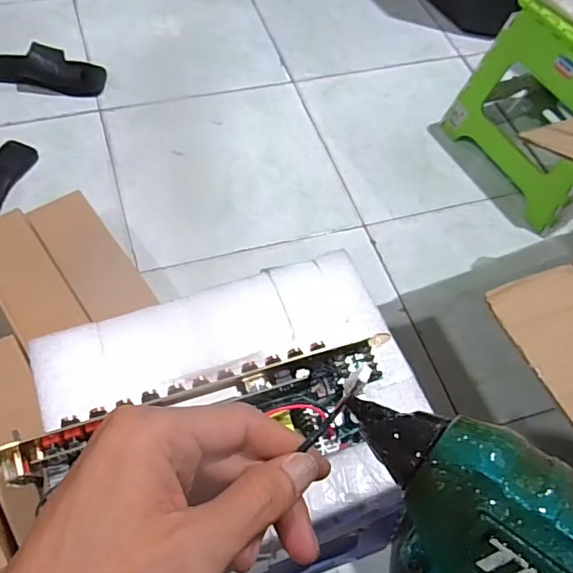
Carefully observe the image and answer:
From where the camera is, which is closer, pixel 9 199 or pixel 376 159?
pixel 9 199

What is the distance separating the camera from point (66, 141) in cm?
97.5

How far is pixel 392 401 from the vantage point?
0.41 metres

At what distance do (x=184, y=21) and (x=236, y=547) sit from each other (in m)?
1.25

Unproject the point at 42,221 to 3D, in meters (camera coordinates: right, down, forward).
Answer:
(-0.362, -0.093, 0.771)

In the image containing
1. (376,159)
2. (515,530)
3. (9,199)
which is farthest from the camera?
(376,159)

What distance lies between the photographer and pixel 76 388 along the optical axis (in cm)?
39.5

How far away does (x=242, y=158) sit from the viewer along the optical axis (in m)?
0.98

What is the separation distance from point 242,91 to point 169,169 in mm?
258

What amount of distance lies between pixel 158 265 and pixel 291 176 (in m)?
0.30

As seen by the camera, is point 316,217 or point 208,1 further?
point 208,1

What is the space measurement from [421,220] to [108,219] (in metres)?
0.54

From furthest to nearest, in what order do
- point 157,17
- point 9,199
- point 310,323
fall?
point 157,17
point 9,199
point 310,323

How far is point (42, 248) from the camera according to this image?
2.443 ft

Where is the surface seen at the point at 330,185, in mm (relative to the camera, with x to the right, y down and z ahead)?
(79, -177, 960)

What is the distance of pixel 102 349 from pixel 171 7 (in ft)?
3.47

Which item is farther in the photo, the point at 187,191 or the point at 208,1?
the point at 208,1

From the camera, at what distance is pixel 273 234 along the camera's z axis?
88.8 centimetres

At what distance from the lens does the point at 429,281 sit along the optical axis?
86.7 centimetres

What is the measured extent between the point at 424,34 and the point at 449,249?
0.61 metres

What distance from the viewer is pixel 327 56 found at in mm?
1161

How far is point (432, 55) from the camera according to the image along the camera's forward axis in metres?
1.20

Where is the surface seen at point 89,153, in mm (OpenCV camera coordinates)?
(-361, -239, 964)
